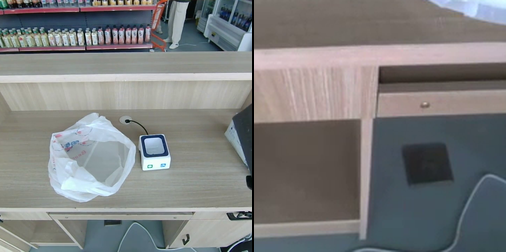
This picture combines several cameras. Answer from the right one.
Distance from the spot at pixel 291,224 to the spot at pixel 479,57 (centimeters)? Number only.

63.8

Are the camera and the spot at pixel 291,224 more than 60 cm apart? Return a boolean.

True

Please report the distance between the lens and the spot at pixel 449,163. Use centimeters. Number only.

110.0

